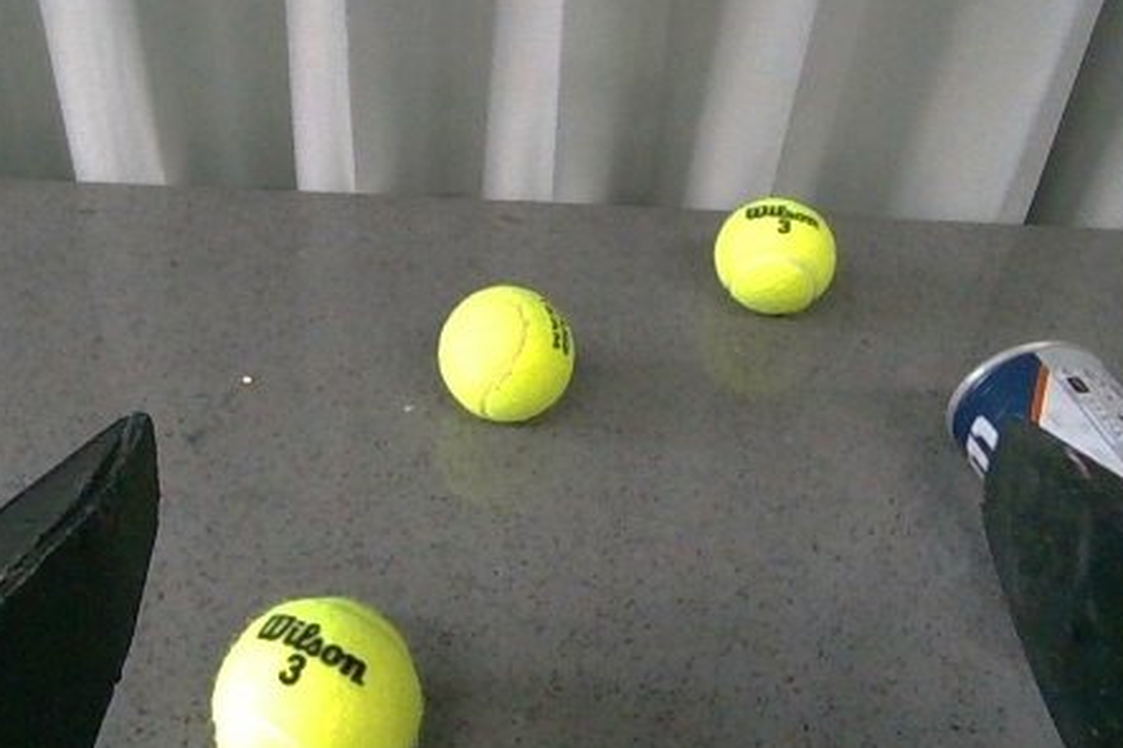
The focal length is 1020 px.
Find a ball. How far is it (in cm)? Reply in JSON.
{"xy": [315, 706], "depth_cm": 31.0}
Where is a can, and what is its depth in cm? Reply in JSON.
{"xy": [1081, 417], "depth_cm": 39.1}
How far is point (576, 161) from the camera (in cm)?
70.2
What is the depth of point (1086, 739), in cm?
8.6
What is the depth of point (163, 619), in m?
0.399
